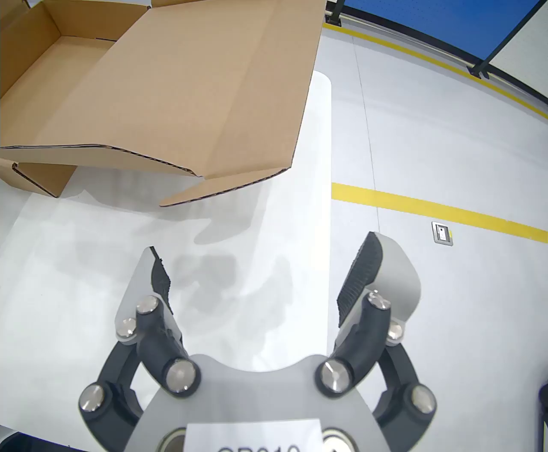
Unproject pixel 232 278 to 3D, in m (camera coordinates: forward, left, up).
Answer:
(0.239, 0.045, -0.063)

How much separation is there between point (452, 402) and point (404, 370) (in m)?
1.158

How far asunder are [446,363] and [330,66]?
162.4 cm

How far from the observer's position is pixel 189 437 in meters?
0.045

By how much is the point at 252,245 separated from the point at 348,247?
2.332ft

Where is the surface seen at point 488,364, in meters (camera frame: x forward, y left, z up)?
(0.808, -0.953, -0.607)

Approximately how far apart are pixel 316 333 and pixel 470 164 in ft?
5.046

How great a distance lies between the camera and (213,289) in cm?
23.3

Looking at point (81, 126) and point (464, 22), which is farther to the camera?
point (464, 22)

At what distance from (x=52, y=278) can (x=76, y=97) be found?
0.202 metres

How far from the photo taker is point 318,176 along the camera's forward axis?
11.87 inches

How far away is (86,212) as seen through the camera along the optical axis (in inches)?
9.69

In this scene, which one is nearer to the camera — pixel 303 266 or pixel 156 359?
pixel 156 359

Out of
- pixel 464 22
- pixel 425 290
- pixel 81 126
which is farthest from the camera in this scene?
pixel 464 22

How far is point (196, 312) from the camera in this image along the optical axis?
0.224 meters

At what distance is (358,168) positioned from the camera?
1010 millimetres

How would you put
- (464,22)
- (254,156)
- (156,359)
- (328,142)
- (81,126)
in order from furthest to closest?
1. (464,22)
2. (328,142)
3. (81,126)
4. (254,156)
5. (156,359)

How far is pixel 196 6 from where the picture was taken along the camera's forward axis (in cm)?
25.6

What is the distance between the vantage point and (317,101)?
1.161 feet

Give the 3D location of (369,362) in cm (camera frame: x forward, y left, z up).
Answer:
(6.4, -3.1, -4.3)

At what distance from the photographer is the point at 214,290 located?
0.765ft

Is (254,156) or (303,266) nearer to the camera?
(254,156)

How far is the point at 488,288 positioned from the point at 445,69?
160.9 centimetres
